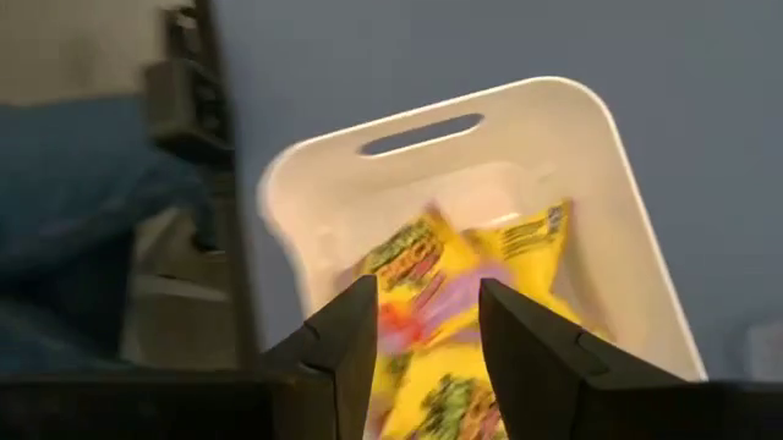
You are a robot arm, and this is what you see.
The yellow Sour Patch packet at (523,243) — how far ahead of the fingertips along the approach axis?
The forward offset of the yellow Sour Patch packet at (523,243) from the gripper's fingertips along the tool axis is 7.3cm.

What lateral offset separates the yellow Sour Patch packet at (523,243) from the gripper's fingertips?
In the left-right direction, the yellow Sour Patch packet at (523,243) is displaced from the claw by 4.8cm to the right.

